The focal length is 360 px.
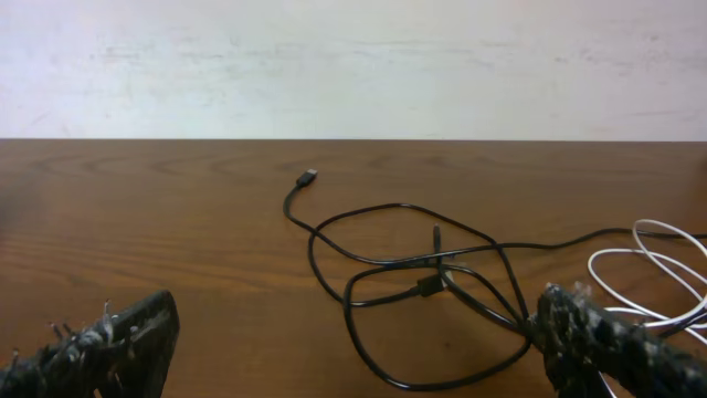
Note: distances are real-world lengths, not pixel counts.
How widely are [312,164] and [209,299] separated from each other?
266 millimetres

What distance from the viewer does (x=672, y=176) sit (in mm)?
482

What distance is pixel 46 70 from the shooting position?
1.898 feet

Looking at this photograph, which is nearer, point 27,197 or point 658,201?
point 658,201

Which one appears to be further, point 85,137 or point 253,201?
point 85,137

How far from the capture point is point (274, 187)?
1.573 ft

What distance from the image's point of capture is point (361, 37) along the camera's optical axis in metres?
0.523

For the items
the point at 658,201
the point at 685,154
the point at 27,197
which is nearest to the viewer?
the point at 658,201

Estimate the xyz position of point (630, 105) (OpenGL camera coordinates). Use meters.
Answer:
(0.437, 0.143, -0.554)

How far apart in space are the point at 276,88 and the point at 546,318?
0.546 metres

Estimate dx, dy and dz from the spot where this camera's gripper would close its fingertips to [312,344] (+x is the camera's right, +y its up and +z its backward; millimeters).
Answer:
(-29, -79, -182)

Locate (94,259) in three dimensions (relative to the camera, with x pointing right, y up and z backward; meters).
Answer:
(-0.263, -0.064, -0.366)

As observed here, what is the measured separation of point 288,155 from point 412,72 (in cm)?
22.8

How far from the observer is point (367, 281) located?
0.331 meters

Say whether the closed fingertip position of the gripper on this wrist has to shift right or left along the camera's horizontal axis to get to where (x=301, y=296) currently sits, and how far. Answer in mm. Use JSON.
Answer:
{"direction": "left", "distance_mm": 43}

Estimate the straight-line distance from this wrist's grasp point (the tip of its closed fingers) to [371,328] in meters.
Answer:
0.206

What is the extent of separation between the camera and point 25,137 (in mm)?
647

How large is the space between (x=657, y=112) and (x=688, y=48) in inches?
3.64

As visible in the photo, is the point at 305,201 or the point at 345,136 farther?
the point at 345,136

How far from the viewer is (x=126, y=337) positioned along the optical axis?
0.074m

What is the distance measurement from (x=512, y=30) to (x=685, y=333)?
0.416 m

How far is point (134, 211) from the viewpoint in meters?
0.438

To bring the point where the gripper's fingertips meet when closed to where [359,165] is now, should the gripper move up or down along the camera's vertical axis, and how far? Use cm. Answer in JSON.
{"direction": "up", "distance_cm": 8.2}

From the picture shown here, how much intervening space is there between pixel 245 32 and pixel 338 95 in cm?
16.5

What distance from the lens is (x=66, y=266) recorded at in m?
0.357

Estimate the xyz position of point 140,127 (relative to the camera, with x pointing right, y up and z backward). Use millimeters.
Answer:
(-364, 121, -620)

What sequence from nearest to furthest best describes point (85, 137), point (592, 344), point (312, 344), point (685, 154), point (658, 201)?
point (592, 344), point (312, 344), point (658, 201), point (685, 154), point (85, 137)
